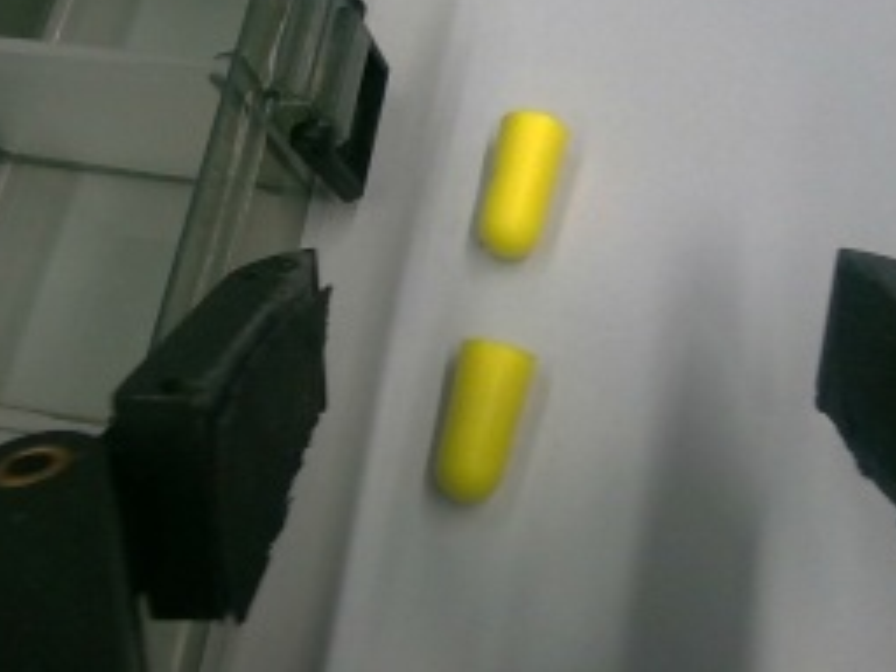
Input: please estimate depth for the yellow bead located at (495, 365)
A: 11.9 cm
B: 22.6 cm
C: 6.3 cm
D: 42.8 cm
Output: A
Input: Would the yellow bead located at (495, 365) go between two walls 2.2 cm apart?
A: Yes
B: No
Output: A
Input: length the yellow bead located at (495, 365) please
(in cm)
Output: 2.5 cm
